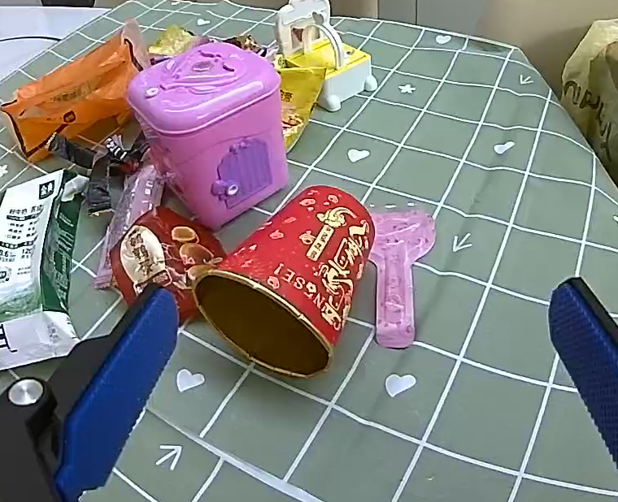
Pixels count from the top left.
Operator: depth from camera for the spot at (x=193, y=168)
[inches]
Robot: 10.8
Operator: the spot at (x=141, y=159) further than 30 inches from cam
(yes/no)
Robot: no
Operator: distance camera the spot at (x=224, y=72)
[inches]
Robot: 10.6
